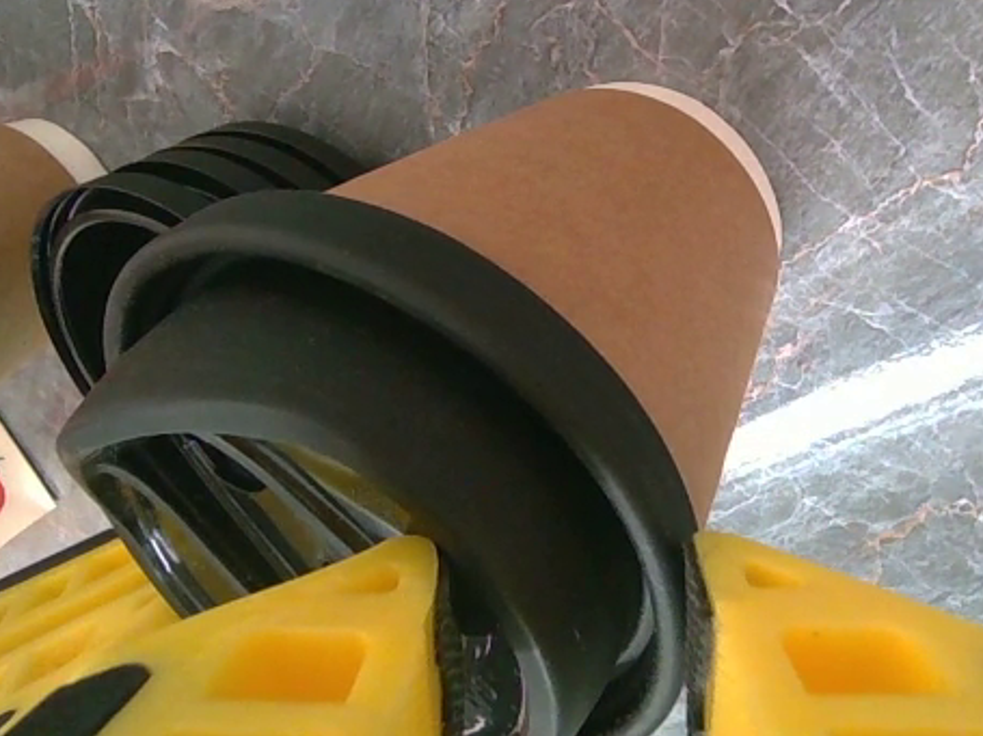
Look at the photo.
### From the camera's viewpoint, on which side of the takeout coffee at x=580, y=251 is the plain black lid at x=374, y=370 located: right or left?
left

### If a gradient fades the image to black at its bottom edge, which of the plain black lid at x=374, y=370 or the takeout coffee at x=580, y=251 would be dimmed more?
the plain black lid

### Suppose the plain black lid at x=374, y=370 and the takeout coffee at x=580, y=251 swapped spots. In the image, which side of the takeout coffee at x=580, y=251 would the plain black lid at x=374, y=370 then be on: left or right?
right

